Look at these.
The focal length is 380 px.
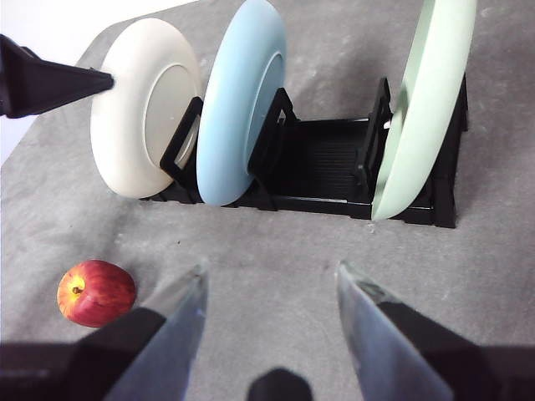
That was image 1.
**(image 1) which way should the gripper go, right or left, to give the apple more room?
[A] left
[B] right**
[B] right

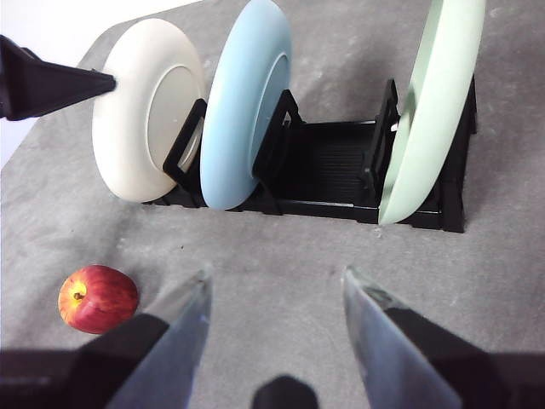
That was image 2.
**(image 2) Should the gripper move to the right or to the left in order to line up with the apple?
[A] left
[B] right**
[A] left

